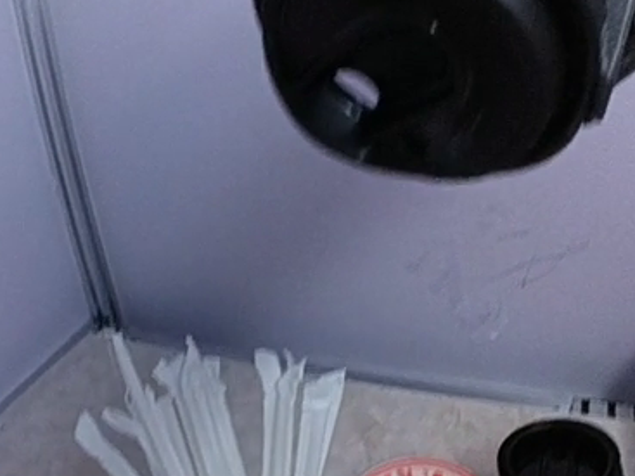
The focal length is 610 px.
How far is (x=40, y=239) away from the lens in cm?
73.4

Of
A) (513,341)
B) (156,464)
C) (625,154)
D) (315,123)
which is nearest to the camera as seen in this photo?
(315,123)

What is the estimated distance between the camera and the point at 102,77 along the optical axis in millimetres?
693

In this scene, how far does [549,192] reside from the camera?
1.869 feet

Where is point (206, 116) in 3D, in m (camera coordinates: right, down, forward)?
(-0.122, -0.136, 0.668)

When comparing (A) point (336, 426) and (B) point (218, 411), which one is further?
(A) point (336, 426)

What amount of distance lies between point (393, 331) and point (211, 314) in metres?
0.247

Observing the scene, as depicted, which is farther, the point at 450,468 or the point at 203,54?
the point at 203,54

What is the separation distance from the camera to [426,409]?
59.5 cm

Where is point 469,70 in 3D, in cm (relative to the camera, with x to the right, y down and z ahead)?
(3.3, -3.6, 12.6)

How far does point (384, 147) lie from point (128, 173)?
64.5 cm

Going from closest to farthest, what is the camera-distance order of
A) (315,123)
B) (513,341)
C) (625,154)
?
1. (315,123)
2. (625,154)
3. (513,341)

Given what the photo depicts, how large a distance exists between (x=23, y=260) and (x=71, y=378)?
0.161 meters

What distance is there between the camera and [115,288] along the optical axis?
2.770ft

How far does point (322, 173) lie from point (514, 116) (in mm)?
525

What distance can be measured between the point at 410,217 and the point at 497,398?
9.20 inches

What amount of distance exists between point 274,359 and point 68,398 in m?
0.423

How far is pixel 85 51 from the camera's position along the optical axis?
684 mm

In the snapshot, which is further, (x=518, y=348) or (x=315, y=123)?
(x=518, y=348)

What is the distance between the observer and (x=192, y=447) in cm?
31.8

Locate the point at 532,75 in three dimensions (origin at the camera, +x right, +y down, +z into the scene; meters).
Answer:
(0.044, -0.034, 0.118)

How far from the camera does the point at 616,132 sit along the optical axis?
52.1 centimetres

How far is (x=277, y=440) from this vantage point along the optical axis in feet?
1.095
